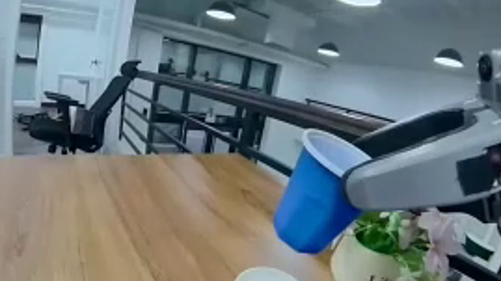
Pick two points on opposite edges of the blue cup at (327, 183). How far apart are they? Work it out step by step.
True size ≈ 9.2 cm
Edges: (303, 252), (343, 140)
Size in the image = √((343 - 303)² + (252 - 140)²) = 119 px
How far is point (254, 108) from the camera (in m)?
1.126
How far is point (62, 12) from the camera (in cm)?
382.1
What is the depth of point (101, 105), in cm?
225.3
